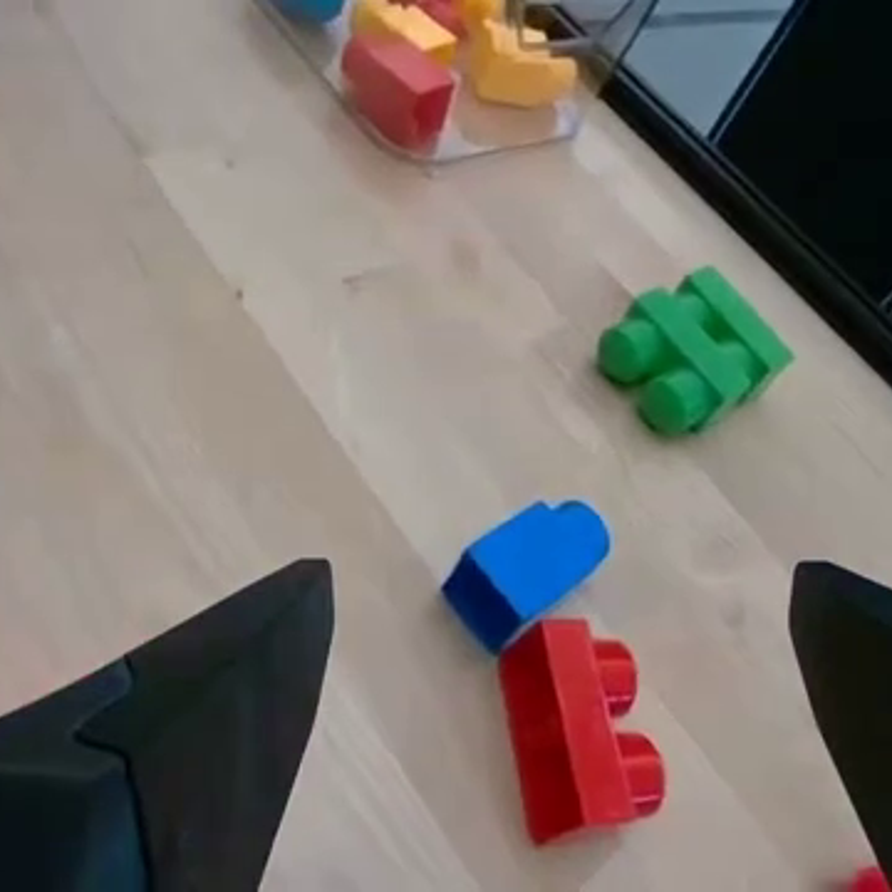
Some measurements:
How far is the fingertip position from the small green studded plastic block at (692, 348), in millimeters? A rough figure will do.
Around 276 mm to the small green studded plastic block at (692, 348).

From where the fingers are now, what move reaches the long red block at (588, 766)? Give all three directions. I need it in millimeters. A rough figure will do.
About 19 mm to the right, 116 mm down and 93 mm forward.

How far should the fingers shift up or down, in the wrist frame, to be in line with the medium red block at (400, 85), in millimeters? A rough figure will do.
That's 87 mm up, gripper frame.

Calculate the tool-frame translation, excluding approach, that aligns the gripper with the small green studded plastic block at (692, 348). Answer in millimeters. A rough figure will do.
To line the gripper up with the small green studded plastic block at (692, 348) in its own frame, it should move 81 mm to the right and 29 mm down.

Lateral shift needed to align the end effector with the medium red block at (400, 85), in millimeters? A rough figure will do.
Something like 57 mm to the left.

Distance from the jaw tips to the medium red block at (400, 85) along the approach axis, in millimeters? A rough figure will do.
Roughly 349 mm.

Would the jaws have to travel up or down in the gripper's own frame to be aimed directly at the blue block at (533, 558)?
In gripper coordinates, pointing straight at the blue block at (533, 558) requires the gripper to move down.

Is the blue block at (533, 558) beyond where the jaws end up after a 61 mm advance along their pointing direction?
yes

